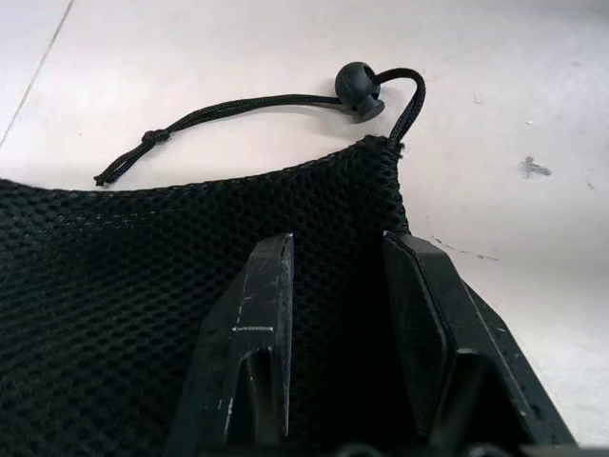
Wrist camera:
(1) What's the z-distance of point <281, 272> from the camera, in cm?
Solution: 7.0
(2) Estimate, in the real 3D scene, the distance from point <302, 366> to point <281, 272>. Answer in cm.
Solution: 2.6
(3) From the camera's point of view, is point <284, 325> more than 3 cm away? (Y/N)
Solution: Y
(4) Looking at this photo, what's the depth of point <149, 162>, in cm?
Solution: 14.1
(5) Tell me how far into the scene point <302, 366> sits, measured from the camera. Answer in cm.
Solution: 8.4
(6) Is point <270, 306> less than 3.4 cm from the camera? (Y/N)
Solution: N
